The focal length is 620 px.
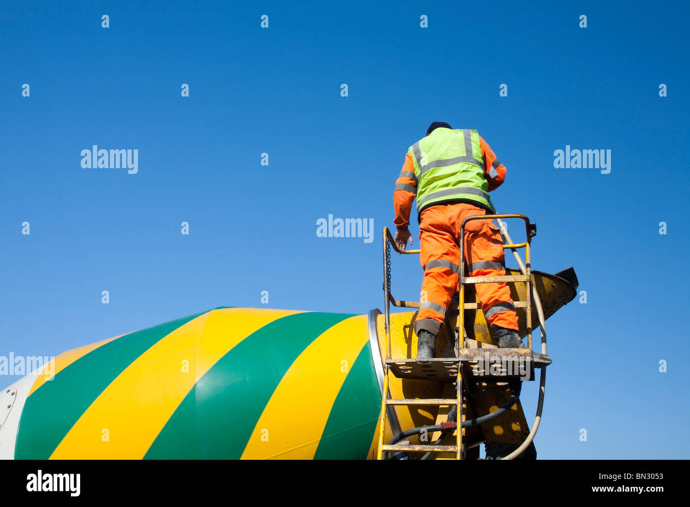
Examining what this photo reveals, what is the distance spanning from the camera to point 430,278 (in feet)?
20.6

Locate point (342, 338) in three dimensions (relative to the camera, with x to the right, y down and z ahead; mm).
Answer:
(-26, 931, 6816)

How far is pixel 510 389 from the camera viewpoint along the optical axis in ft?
20.2

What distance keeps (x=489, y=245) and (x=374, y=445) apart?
7.69 feet

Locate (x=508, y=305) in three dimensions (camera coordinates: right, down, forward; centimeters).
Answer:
(161, 51, 612)

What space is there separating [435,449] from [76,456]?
377cm

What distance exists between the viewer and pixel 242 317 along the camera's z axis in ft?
24.3

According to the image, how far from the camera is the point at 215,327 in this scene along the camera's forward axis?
7.19 metres

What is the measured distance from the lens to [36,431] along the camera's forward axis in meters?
6.70

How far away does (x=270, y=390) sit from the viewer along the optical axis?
21.2ft

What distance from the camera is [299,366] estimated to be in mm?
6582

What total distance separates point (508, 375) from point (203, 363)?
3.17m

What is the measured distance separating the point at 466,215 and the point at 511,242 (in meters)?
0.74

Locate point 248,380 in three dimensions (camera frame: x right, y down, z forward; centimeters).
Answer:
(-102, 134, 655)

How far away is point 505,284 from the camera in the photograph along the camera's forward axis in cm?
625

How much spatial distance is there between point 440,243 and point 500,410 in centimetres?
175

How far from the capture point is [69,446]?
21.5 feet

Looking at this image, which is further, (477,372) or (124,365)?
(124,365)

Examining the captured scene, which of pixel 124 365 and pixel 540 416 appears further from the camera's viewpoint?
pixel 124 365

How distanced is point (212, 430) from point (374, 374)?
1.76 metres
